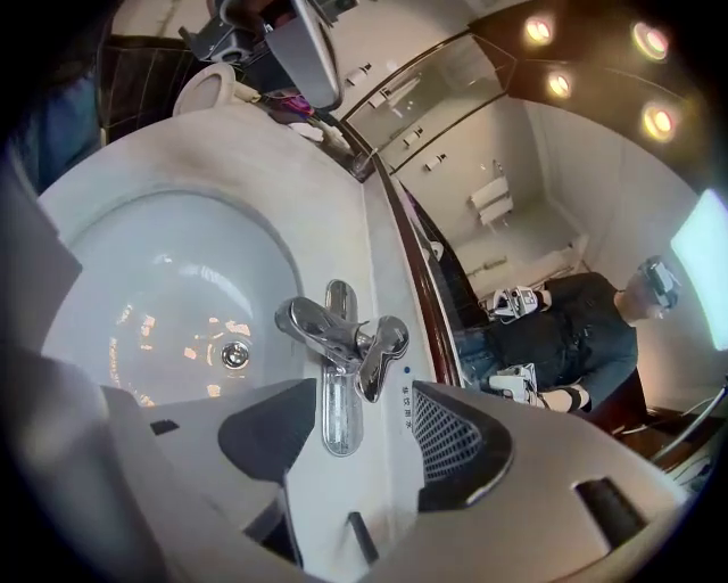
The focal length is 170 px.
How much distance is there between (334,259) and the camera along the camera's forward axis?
0.340m

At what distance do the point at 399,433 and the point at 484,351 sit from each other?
62.2cm

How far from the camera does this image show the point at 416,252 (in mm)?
336

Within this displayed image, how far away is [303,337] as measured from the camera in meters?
0.128

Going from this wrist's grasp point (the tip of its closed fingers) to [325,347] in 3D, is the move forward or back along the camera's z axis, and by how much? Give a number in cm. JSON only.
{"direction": "forward", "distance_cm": 4.6}

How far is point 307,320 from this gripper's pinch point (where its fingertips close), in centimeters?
5.5

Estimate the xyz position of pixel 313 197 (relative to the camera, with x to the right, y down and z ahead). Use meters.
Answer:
(-0.129, -0.240, 0.385)

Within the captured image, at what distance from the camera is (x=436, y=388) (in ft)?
0.295

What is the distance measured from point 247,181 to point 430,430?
42.6cm

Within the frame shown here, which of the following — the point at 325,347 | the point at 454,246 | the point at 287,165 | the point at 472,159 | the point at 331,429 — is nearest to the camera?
the point at 325,347

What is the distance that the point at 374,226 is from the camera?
1.611 ft

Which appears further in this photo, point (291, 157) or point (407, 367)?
point (291, 157)

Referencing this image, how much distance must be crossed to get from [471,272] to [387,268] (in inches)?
63.10

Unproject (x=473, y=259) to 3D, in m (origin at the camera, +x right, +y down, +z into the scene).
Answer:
(1.135, -0.368, 1.610)

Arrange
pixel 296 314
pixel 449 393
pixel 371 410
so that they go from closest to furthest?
pixel 449 393 < pixel 296 314 < pixel 371 410

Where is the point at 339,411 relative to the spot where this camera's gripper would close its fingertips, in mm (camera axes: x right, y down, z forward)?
(-27, 101, 93)

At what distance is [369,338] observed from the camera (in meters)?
0.181

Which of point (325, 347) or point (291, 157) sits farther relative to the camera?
point (291, 157)

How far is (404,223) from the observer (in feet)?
1.302

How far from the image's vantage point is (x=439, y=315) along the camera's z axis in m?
0.255

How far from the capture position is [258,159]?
0.961ft

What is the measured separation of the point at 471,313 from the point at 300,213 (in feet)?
6.921

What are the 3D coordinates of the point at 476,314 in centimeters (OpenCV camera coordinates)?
(132.9, 24.9, 185.4)

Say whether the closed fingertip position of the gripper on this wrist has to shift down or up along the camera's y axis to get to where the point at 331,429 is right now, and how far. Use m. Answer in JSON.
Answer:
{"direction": "down", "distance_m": 0.116}

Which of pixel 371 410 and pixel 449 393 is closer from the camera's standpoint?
pixel 449 393

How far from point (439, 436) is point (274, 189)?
432 mm

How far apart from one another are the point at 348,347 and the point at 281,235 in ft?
0.710
